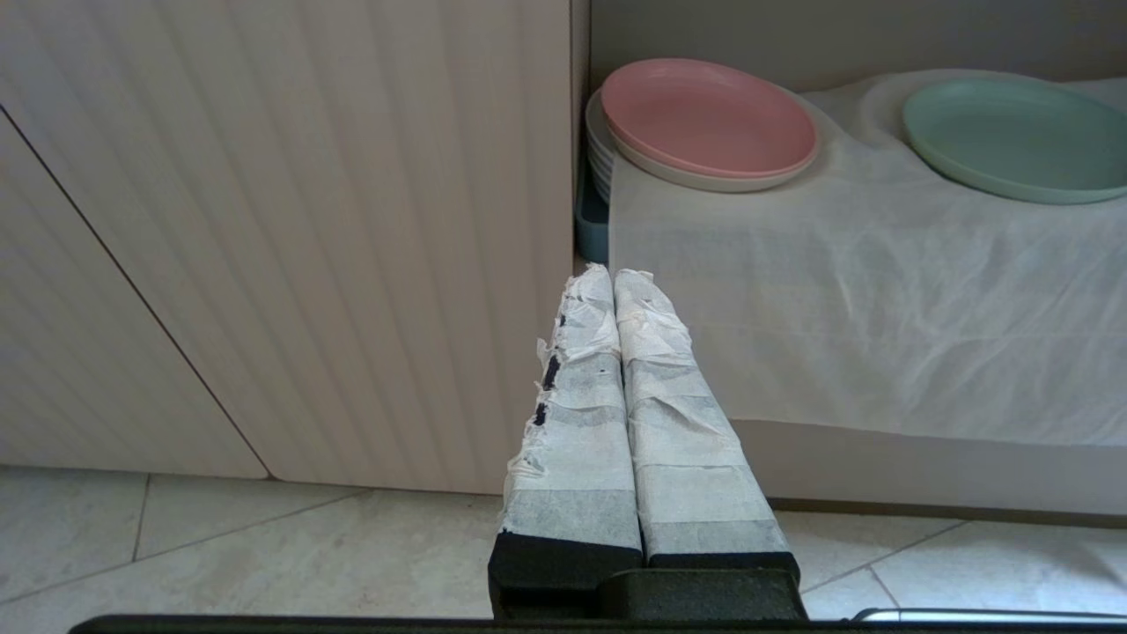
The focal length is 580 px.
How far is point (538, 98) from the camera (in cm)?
36.3
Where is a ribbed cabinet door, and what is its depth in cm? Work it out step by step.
Position in the image: (291, 229)
Edge pixels: (109, 246), (570, 246)
Apparent size = 570 - 109 = 461 px
True size ≈ 39.0 cm
Distance from the camera = focal length * true size / apparent size = 580 * 39.0 / 461 = 49.1 cm
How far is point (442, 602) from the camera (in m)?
0.717
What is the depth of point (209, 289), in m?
0.507
